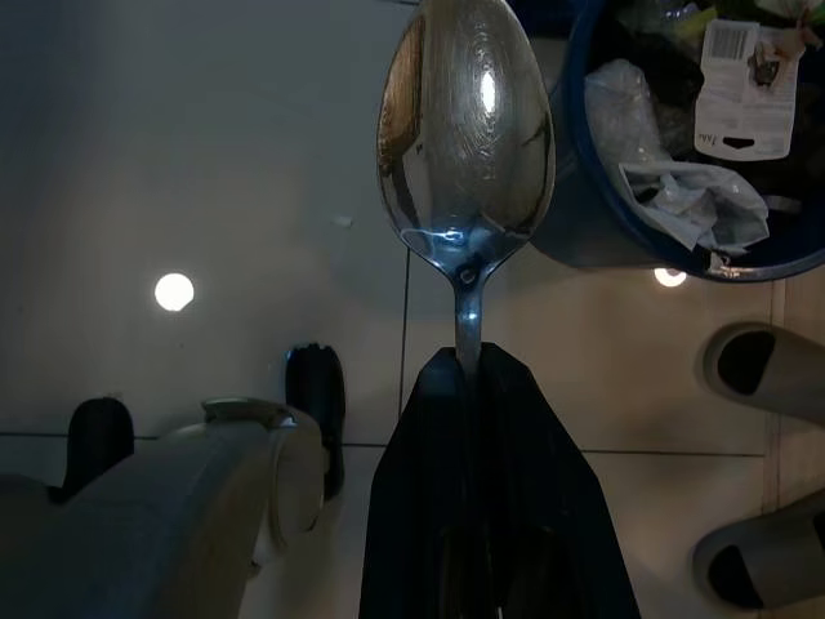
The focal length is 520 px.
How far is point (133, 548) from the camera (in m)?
0.162
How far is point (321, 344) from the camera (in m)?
0.623
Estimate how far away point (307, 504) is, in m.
0.357
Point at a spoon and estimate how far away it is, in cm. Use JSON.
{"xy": [467, 142], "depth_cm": 11.5}
